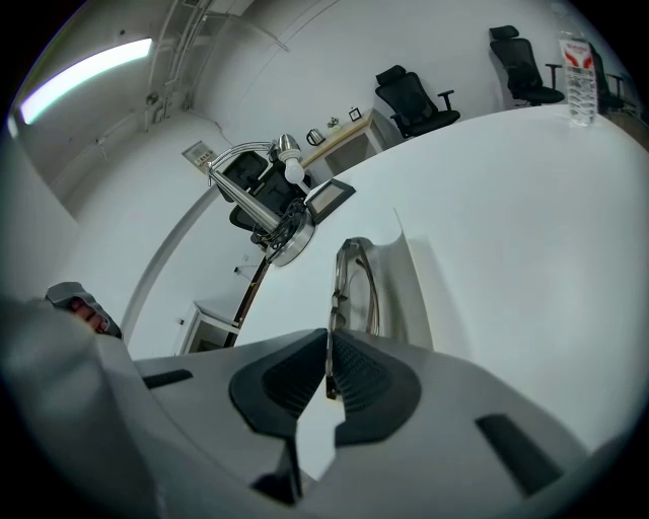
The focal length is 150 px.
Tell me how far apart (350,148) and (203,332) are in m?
3.30

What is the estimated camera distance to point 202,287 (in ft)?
5.43

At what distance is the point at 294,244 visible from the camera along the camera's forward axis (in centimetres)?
30.7

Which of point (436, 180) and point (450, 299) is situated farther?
point (436, 180)

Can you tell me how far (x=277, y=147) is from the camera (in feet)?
1.02

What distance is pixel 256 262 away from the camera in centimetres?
235.4

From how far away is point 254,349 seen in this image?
0.228 ft

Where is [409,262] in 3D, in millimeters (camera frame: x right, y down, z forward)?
(83, 7, 146)

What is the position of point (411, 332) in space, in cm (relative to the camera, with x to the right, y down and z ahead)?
(7.0, 6.6, 11.1)

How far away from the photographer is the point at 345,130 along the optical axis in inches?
46.79

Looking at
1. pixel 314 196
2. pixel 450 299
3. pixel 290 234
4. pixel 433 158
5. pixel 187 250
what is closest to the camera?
pixel 450 299

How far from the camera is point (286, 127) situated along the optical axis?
5.780 feet

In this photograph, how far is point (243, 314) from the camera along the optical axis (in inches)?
76.89

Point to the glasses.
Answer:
[338, 278]

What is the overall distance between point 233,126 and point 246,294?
9.065 ft

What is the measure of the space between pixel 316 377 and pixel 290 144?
42.5cm

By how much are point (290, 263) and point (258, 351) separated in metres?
0.26

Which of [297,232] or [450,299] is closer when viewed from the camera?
[450,299]
